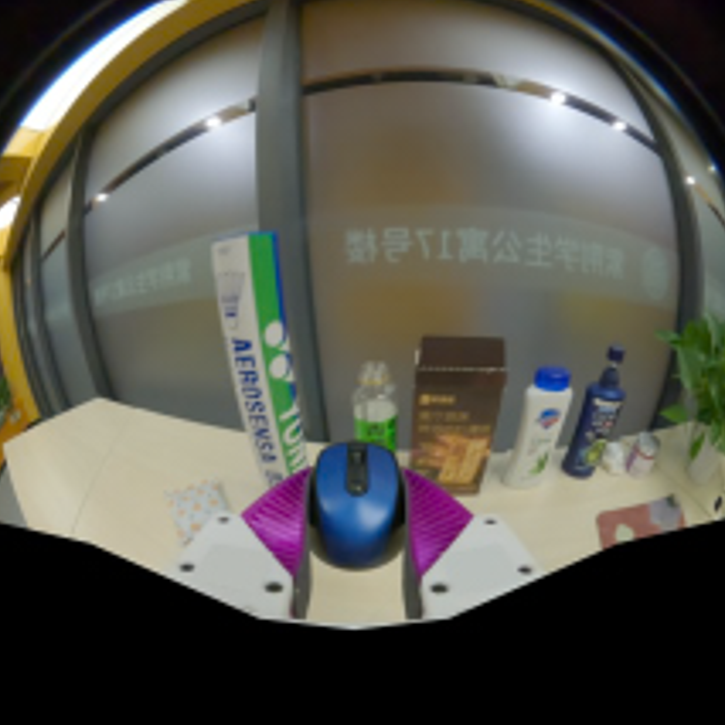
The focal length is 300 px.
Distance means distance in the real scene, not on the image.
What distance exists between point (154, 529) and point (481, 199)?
2.629ft

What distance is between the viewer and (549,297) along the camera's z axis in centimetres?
48.1

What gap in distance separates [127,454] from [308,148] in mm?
783

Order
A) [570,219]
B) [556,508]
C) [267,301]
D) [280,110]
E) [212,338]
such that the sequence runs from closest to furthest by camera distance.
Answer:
[267,301], [556,508], [280,110], [570,219], [212,338]

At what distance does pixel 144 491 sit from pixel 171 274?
53.3 centimetres

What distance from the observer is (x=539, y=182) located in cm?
40.0

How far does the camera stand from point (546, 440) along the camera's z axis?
1.222ft

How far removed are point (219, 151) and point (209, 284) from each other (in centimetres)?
32.7

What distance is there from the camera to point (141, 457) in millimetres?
507

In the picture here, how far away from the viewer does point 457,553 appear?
75mm

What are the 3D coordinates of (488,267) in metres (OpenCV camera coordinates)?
(0.230, -0.173, 0.490)

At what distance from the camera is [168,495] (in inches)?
15.68

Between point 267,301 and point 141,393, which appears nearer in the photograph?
point 267,301

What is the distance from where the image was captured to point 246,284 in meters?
0.244

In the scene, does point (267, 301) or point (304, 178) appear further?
point (304, 178)

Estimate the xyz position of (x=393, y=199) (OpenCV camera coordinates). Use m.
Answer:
(0.057, -0.294, 0.479)

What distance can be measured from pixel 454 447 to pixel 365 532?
12.46 inches

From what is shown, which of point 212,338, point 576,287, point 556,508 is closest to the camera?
point 556,508

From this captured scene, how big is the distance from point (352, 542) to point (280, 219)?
494 mm

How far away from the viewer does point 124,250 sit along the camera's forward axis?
636mm

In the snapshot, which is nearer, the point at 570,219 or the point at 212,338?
the point at 570,219

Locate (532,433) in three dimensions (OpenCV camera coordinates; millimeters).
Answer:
(248, 104, 374)

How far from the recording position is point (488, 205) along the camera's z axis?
44.6cm
